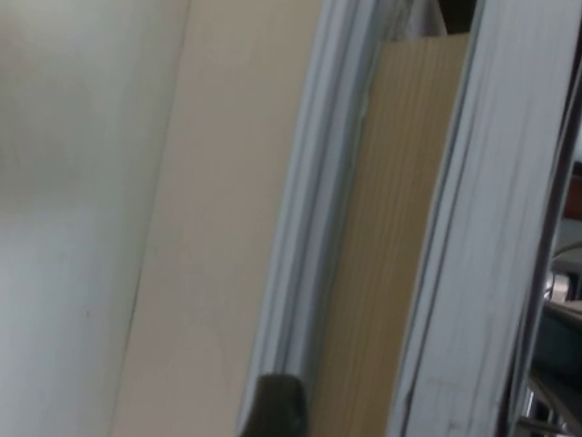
proximity winner the point at (x=171, y=273) vs the point at (x=104, y=97): point at (x=104, y=97)
range to the point at (x=168, y=420) (mm): 190
viewer distance to the point at (x=328, y=360) (mm): 183
camera range to the point at (x=464, y=419) (mm): 143
